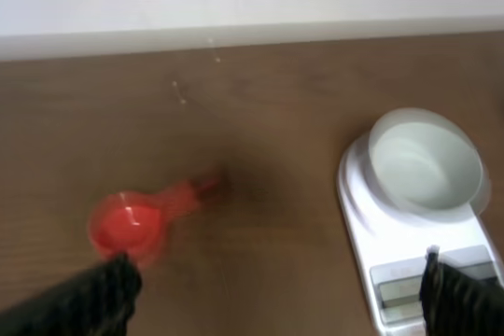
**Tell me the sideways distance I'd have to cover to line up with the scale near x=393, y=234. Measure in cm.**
Right: 11.5 cm

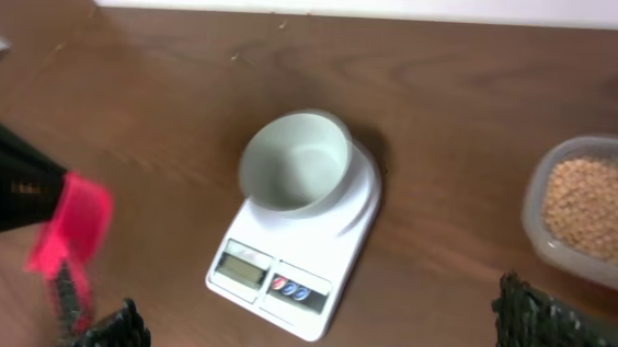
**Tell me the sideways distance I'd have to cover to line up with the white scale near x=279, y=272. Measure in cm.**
Left: 3.3 cm

